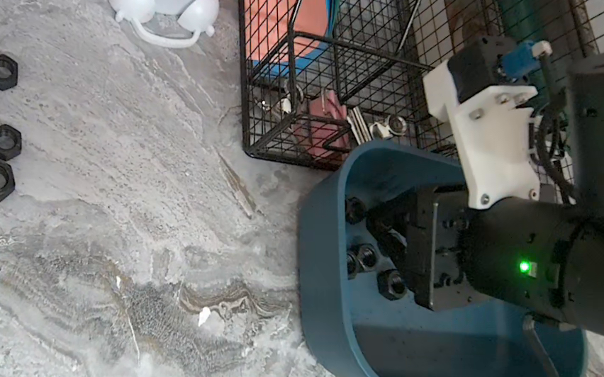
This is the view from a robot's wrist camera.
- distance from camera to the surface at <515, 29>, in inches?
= 16.3
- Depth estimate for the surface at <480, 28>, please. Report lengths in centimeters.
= 43.7
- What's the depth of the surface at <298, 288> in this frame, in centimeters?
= 35.6
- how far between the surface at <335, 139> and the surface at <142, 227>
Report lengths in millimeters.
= 178
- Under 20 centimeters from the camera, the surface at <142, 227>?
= nope
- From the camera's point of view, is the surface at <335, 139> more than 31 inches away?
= nope
